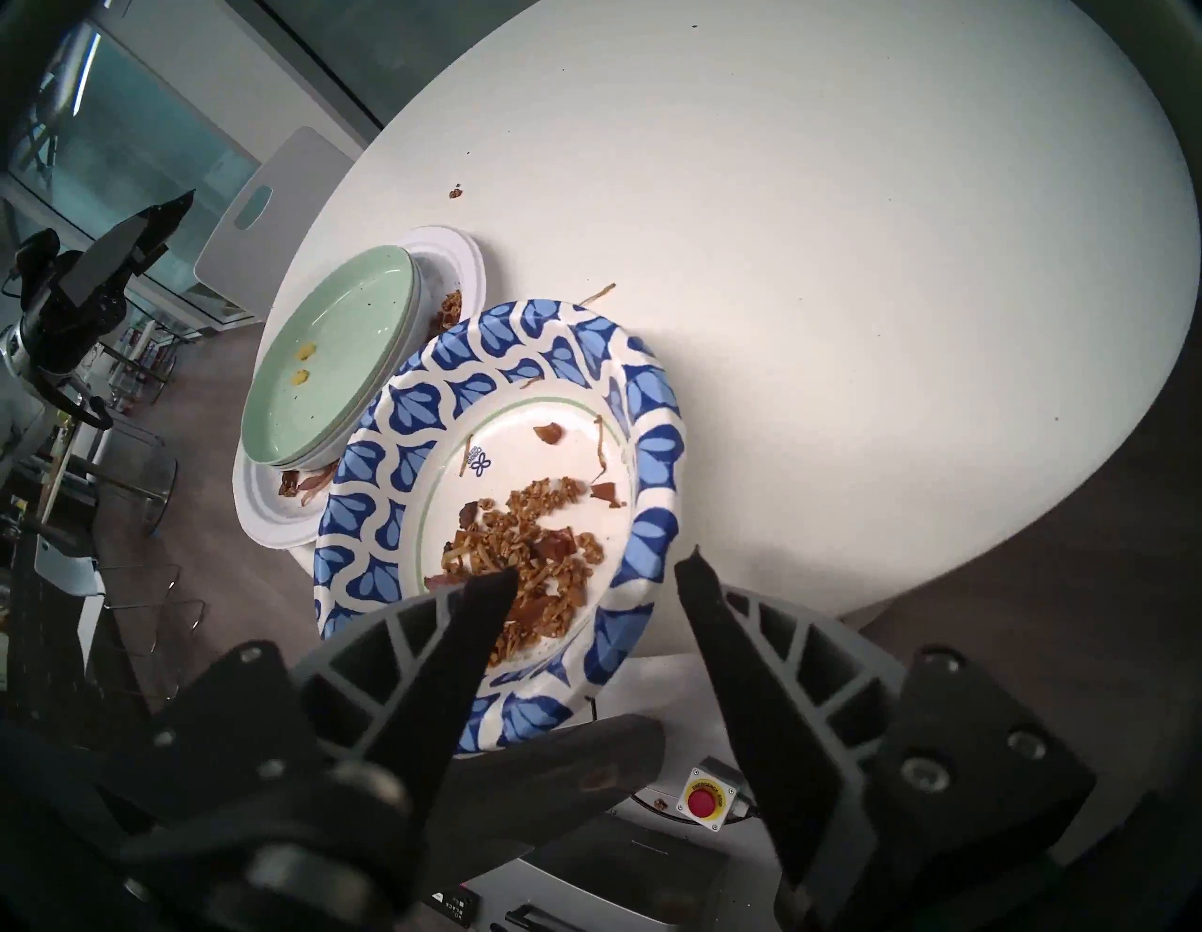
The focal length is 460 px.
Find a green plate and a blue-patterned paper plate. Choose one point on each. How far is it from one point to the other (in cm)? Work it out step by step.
Green plate: at (357, 312), depth ≈ 34.2 cm
Blue-patterned paper plate: at (444, 438), depth ≈ 23.6 cm
Offset across the image ≈ 14.9 cm
Depth offset = 34.2 − 23.6 = 10.6 cm
Straight-line distance = √(offset across the image² + depth offset²) = √(14.9² + 10.6²) = 18.3 cm
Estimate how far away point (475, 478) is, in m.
0.229
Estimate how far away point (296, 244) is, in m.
0.936
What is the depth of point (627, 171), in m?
0.280
